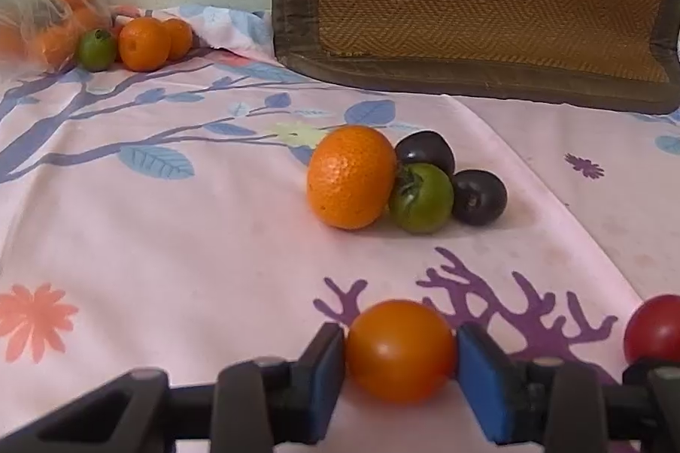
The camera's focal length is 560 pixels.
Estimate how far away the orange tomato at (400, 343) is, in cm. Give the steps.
Physical span ≈ 2.9 cm
Edges: (400, 300), (400, 405)
Span in pixels = 405 - 300 = 105 px
Distance from the camera = focal length * physical span / span in pixels = 560 * 2.9 / 105 = 15.5 cm
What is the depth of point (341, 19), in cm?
43.4
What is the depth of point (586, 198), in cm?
28.4
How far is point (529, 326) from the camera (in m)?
0.20
